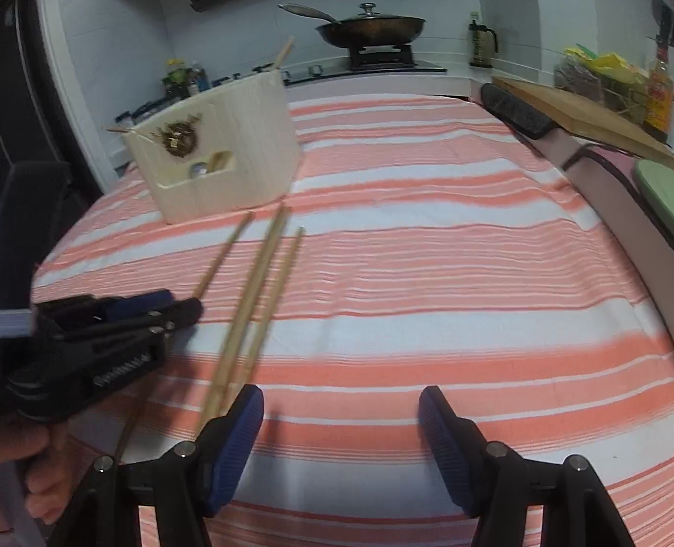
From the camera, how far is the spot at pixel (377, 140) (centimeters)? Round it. 37 cm.
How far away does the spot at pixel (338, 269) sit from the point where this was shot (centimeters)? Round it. 20 cm.
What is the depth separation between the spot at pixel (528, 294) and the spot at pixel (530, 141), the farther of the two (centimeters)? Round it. 15 cm.
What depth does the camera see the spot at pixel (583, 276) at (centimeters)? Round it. 15 cm.
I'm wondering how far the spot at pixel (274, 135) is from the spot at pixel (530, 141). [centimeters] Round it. 31 cm.
